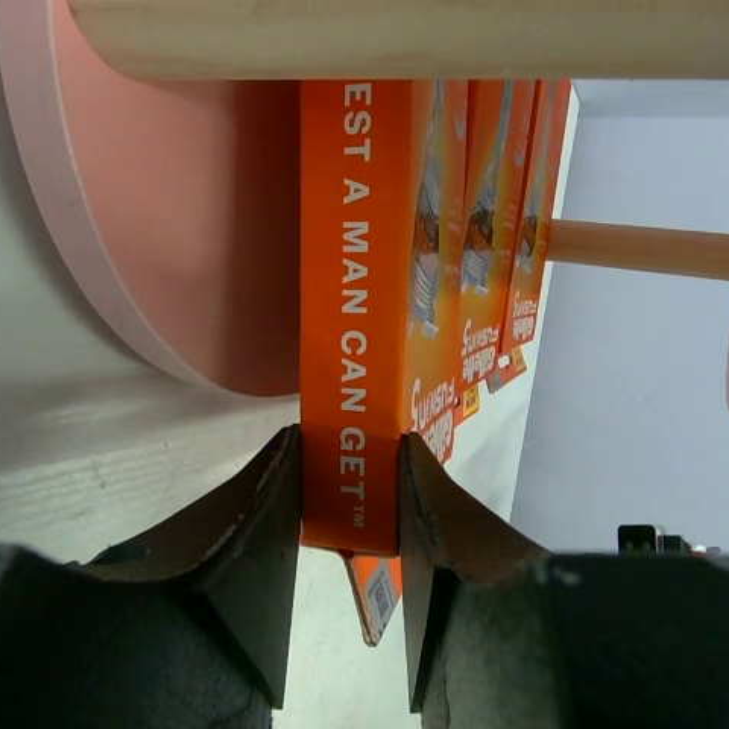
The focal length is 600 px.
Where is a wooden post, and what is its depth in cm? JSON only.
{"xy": [697, 254], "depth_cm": 37.8}
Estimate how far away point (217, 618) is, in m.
0.062
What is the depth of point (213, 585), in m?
0.061
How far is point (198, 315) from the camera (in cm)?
15.0
